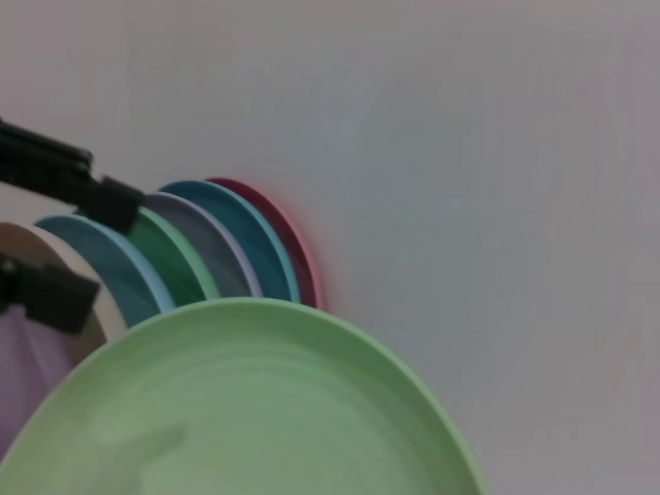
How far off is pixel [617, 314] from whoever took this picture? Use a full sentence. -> The camera is separated from pixel [617, 314] by 38.0 cm.
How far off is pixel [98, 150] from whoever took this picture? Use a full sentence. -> The camera is separated from pixel [98, 150] by 58.2 cm.
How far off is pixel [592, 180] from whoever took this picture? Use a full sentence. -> The camera is separated from pixel [592, 180] by 37.0 cm.
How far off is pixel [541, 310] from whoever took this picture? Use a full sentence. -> The camera is separated from pixel [541, 310] by 40.5 cm.
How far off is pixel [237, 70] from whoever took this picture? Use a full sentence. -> The camera is separated from pixel [237, 70] by 47.4 cm.
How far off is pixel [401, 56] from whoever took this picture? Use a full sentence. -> The camera is separated from pixel [401, 56] by 40.6 cm.
